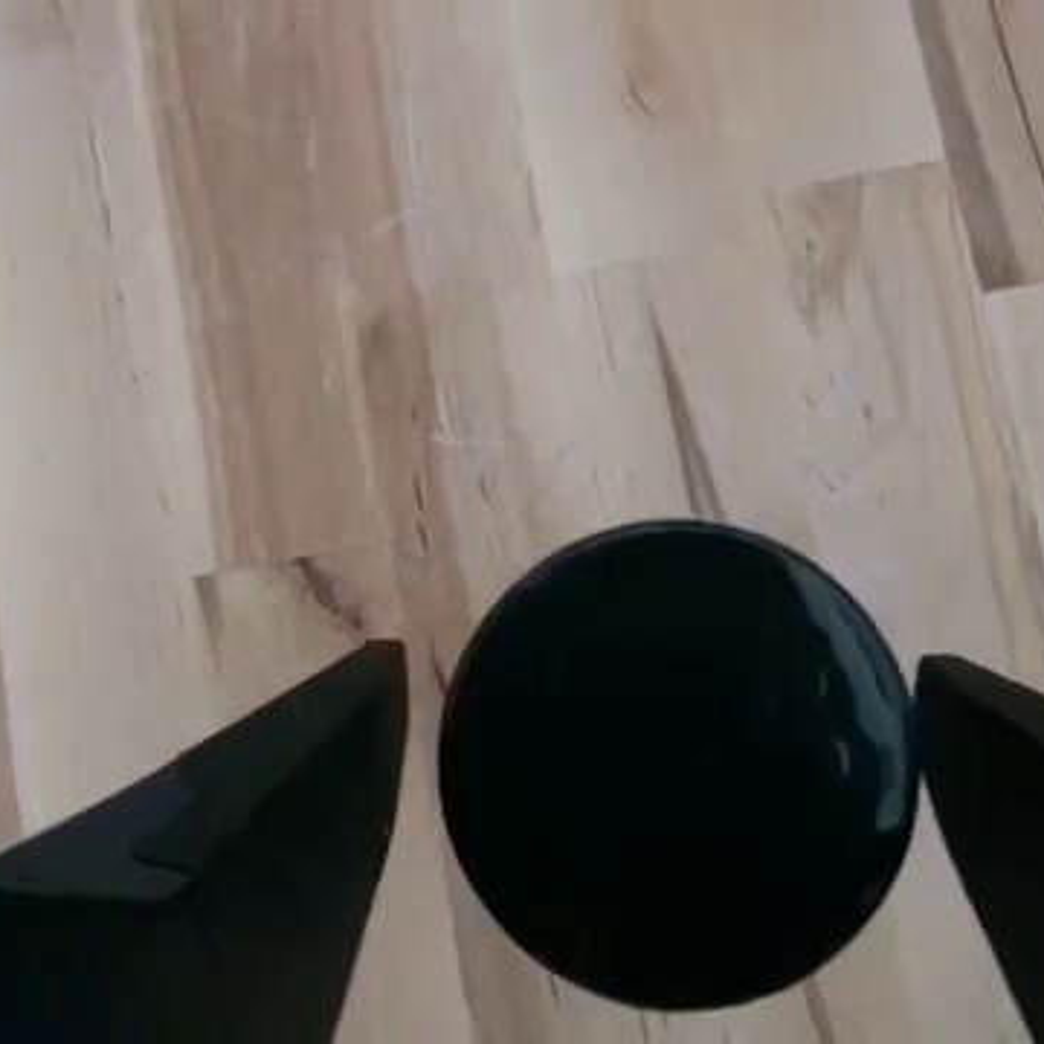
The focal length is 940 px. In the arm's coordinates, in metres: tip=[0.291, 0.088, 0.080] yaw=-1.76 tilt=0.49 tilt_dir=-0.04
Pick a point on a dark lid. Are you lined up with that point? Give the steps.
Dark lid: at (677, 761)
Going straight down, the gripper lands at: (667, 688)
Gap right in the picture ≈ 0.000 m
Gap up in the picture ≈ -0.006 m
Picture right, in the arm's axes = (cos(yaw), sin(yaw)) = (cos(-1.76), sin(-1.76)) = (-0.188, -0.982)
Picture up, in the arm's axes = (-sin(yaw), cos(yaw)) = (0.982, -0.188)
Move = gap right · picture right + gap up · picture up = 0.000 · (-0.188, -0.982) + (-0.006) · (0.982, -0.188) = (-0.006, 0.001) m
Target = tip + move = (0.291, 0.088) + (-0.006, 0.001) = (0.285, 0.089) m
Distance to move = √((-0.006)² + 0.001²) = 0.006 m
Lined up (within 0.02 m)? 0.006 < 0.02, so yes
